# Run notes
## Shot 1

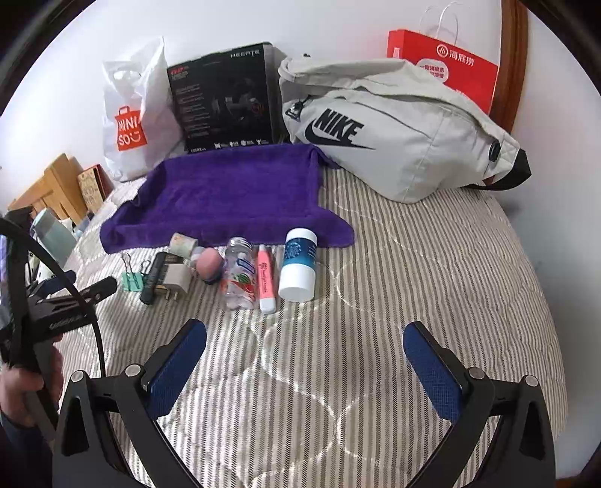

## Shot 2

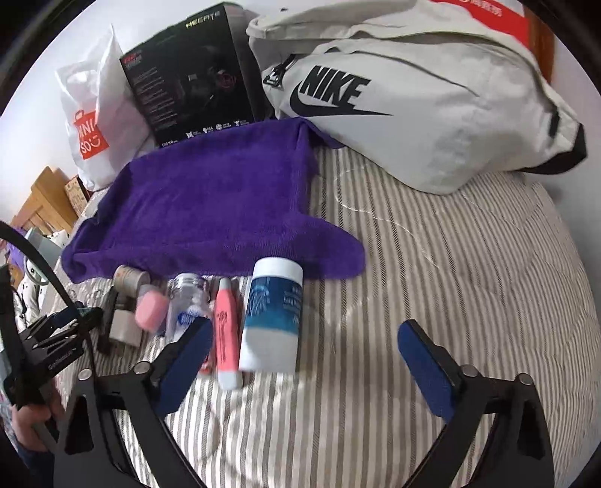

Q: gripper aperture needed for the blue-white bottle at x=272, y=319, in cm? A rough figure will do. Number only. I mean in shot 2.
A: 3
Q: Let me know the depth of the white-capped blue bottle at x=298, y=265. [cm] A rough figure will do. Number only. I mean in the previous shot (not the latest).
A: 23
